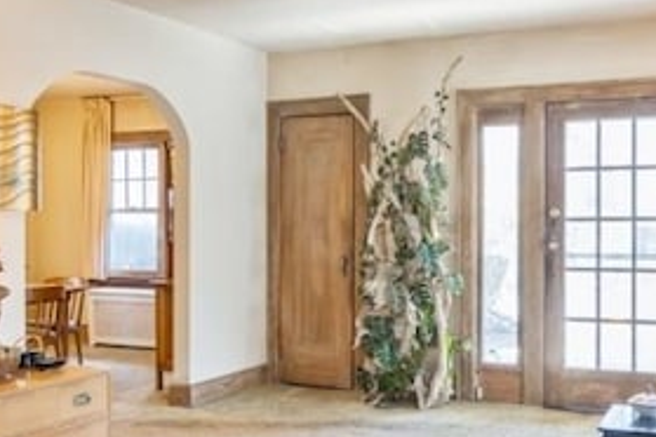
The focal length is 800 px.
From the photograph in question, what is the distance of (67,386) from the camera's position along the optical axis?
12.8 feet

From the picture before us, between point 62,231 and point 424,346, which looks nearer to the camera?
point 424,346

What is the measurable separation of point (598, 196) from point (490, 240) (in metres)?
0.83

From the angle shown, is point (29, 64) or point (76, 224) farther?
point (76, 224)

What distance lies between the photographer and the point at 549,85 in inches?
207

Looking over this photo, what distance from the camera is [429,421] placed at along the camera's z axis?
5.05 meters

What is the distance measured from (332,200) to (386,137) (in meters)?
0.65

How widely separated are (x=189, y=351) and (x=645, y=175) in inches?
128

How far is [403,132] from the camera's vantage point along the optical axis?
5797 millimetres

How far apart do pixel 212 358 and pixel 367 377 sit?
1.09 meters

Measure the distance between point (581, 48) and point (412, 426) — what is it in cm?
270

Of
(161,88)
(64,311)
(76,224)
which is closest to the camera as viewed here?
(161,88)

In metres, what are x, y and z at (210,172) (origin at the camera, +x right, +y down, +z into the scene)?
(-0.80, -0.32, 5.80)

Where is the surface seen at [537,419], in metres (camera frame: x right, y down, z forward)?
(1.34, 1.29, 5.00)

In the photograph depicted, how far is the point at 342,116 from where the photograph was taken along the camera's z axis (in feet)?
20.0

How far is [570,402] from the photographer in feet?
17.1

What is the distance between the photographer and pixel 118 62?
5.00m

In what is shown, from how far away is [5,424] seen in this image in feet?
11.8

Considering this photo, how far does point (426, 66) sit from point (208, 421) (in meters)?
2.84

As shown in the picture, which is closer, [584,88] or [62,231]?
[584,88]

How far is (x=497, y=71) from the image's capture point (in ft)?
17.9

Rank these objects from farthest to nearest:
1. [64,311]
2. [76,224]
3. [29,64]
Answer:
1. [76,224]
2. [64,311]
3. [29,64]

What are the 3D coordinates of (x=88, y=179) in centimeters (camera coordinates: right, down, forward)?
(-236, -39, 840)
